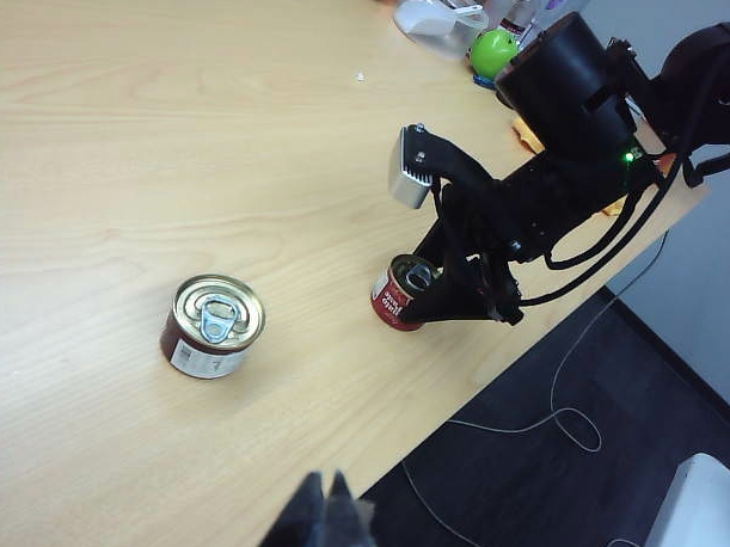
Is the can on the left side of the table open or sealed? The can on the left is sealed, with its pull tab still in place.
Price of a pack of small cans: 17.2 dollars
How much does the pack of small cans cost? The pack of small cans costs 17.2 dollars.
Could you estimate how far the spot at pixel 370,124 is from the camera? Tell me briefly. The distance between the lens and the spot at pixel 370,124 is 67.1 cm.
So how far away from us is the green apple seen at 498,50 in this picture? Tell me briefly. From the viewpoint of this photo, the green apple seen at 498,50 is 94.9 cm away.
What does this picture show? A black robot arm has its gripper at a small red can on a light wooden table, with another small can standing nearby.
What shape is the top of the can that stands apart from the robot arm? Round
